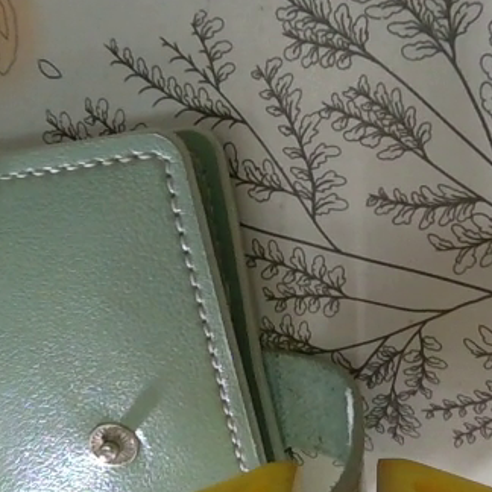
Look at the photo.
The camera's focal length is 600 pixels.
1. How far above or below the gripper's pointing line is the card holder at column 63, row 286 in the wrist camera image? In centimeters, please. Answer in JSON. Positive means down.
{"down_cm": -2.8}
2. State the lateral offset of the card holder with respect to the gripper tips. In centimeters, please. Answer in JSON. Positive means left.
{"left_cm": 4.4}
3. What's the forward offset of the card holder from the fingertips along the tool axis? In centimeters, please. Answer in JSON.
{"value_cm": 1.4}
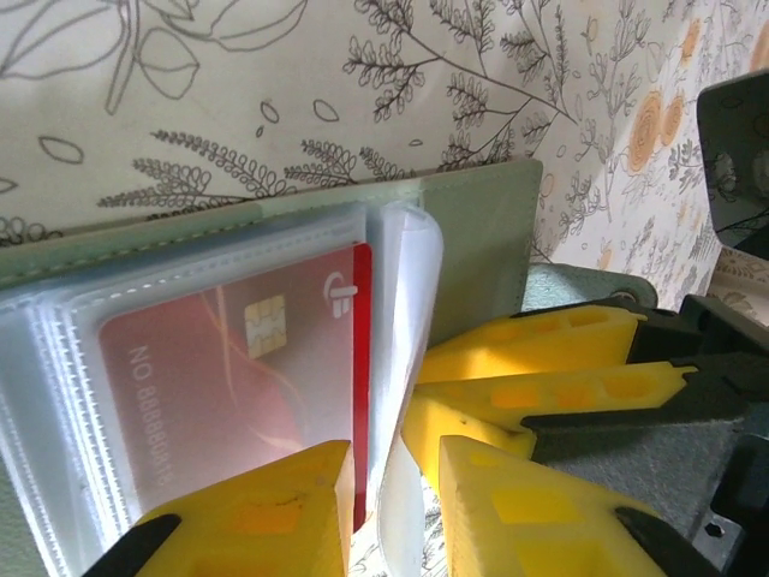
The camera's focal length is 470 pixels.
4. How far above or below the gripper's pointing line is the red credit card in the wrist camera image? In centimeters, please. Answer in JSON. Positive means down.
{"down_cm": -2.0}
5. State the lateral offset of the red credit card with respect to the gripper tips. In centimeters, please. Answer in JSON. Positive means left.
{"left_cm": 2.9}
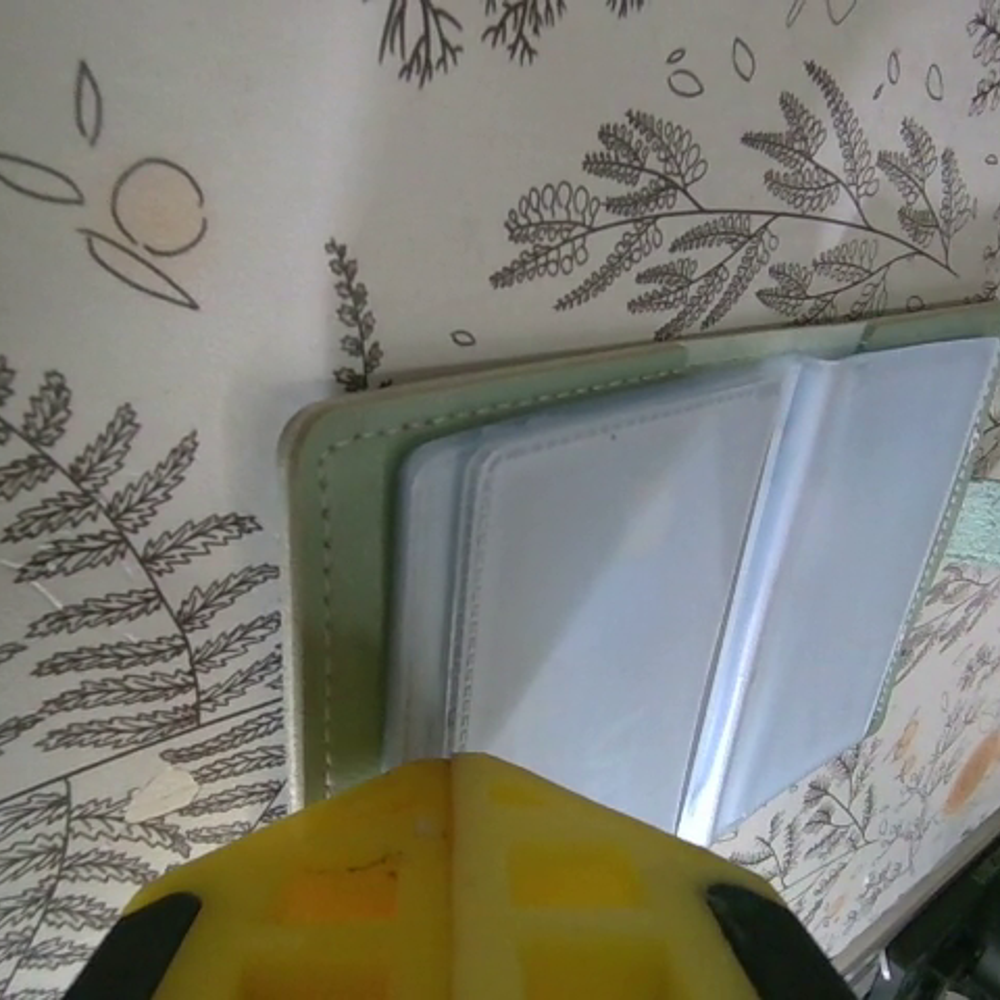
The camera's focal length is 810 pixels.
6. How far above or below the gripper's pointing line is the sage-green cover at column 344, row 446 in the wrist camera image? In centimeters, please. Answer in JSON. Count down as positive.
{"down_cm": -4.3}
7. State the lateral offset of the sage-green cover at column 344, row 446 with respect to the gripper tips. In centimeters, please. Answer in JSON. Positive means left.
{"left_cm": 1.1}
